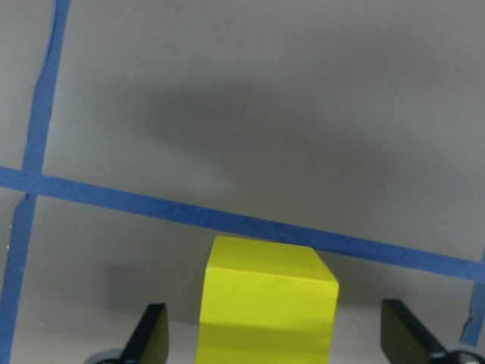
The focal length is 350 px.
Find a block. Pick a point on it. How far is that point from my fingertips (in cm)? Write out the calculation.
Where the fingertips would meet: at (271, 309), depth ≈ 16.0 cm
Block: at (270, 295), depth ≈ 12.4 cm
Ahead = object depth − fingertip depth = 12.4 − 16.0 = -3.6 cm
Right of the fingertips ≈ -0.3 cm
Down from the fingertips ≈ -1.8 cm
Distance = √(ahead² + right² + down²) = √((-3.6)² + (-0.3)² + (-1.8)²) = 4.0 cm
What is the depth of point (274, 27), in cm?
16.9
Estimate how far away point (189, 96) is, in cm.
17.2
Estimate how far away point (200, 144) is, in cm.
17.4
